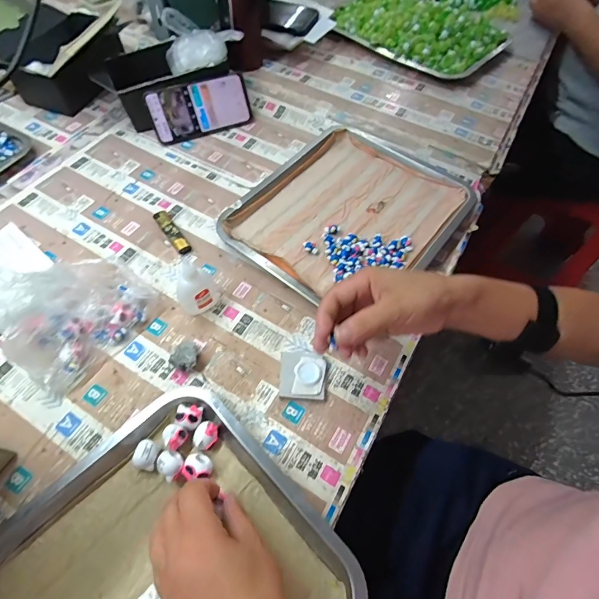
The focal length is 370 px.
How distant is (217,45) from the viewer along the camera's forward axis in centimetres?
54.8

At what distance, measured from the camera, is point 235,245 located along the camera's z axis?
0.474 metres

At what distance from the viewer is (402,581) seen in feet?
1.285

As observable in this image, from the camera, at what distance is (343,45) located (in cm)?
69.8

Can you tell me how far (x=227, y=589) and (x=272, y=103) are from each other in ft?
2.198

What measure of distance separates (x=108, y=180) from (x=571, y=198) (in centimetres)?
97.2

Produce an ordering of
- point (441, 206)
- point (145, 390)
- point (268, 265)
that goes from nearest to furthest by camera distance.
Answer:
point (145, 390) → point (268, 265) → point (441, 206)

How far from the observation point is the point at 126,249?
0.486 metres

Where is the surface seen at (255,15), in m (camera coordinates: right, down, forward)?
(-0.073, -0.469, 0.602)

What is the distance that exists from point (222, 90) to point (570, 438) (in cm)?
123.5

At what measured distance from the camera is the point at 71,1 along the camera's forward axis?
75.0 centimetres

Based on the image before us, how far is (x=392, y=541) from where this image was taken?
16.28 inches

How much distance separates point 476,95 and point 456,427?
86.4 centimetres

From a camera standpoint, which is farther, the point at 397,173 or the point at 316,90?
the point at 316,90

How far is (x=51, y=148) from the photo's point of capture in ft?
1.889

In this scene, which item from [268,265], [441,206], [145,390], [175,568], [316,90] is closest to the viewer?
[175,568]

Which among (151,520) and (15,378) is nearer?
(151,520)

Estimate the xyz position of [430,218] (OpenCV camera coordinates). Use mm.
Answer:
(188, -117, 527)

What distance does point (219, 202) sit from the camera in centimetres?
54.1

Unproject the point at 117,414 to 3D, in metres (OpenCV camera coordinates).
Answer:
(-0.190, 0.120, 0.378)

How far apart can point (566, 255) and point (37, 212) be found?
1.342 meters

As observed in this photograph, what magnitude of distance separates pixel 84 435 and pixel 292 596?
0.805 feet

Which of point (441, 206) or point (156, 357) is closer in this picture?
point (156, 357)
